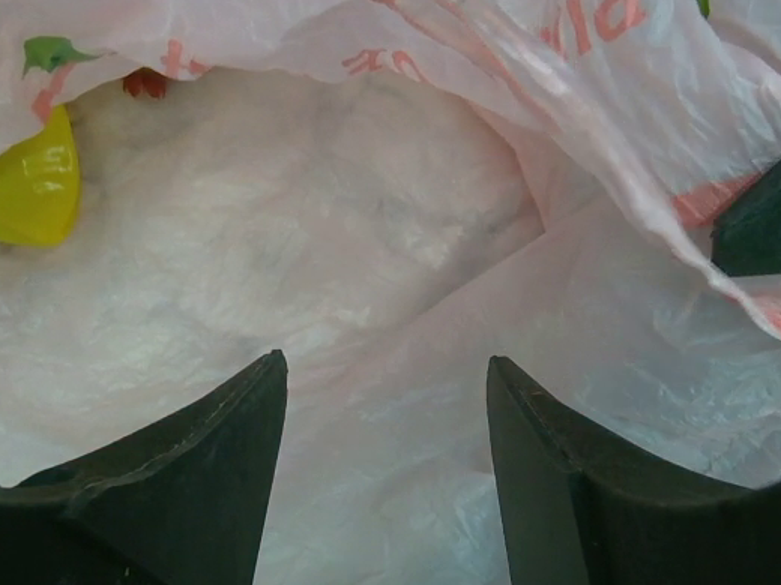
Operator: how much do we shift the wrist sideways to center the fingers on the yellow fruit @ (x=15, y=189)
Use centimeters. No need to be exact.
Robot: Left: 13cm
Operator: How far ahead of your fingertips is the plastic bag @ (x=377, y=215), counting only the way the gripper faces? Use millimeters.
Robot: About 115mm
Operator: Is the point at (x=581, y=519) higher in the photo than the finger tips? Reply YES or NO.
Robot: NO
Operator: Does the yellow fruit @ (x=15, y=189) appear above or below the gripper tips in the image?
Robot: Above
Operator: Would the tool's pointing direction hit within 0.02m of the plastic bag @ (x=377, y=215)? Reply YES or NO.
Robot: NO
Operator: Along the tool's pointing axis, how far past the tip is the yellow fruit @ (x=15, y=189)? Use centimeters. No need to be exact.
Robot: About 7cm
